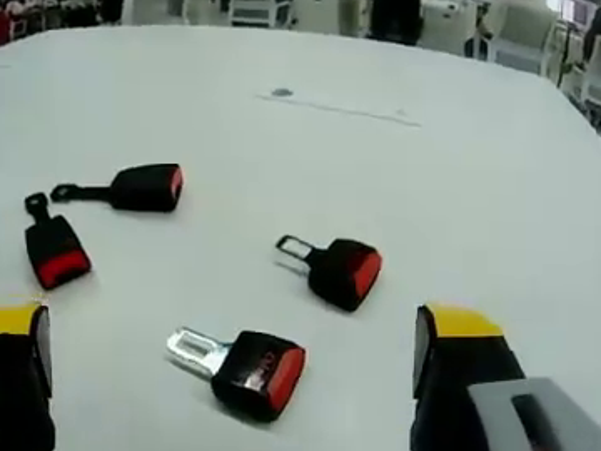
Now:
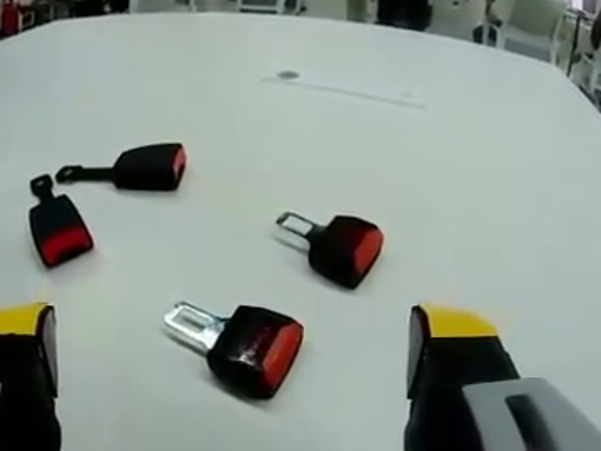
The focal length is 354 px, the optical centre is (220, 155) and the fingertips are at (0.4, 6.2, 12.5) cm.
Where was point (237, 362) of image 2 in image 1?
[242, 387]
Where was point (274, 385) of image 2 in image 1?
[278, 408]
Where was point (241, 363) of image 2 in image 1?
[245, 388]
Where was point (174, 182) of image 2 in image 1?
[171, 203]
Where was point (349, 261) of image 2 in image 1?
[349, 284]
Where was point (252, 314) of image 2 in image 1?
[255, 340]
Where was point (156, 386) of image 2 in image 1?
[160, 411]
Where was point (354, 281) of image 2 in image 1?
[354, 304]
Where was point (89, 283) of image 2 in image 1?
[88, 305]
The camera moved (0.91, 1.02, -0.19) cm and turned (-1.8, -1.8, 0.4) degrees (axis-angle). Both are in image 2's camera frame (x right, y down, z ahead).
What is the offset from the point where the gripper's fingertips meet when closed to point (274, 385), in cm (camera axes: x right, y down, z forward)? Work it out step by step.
In image 1: (278, 408)
Lens distortion: too large to triangulate
Depth by eye ≈ 17.3 cm
Right of the camera ≈ 3.1 cm
Down from the camera ≈ 13.4 cm
Offset = (right, down, depth) - fingertips = (3.1, 13.4, 17.3) - (0.4, 6.2, 12.5) = (2.7, 7.2, 4.8) cm
Between the fingers? no
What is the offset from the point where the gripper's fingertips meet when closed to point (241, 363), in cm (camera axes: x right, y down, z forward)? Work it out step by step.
In image 1: (245, 388)
Lens distortion: too large to triangulate
Depth by eye ≈ 17.8 cm
Right of the camera ≈ 1.2 cm
Down from the camera ≈ 12.0 cm
Offset = (right, down, depth) - fingertips = (1.2, 12.0, 17.8) - (0.4, 6.2, 12.5) = (0.8, 5.8, 5.3) cm
Between the fingers? no
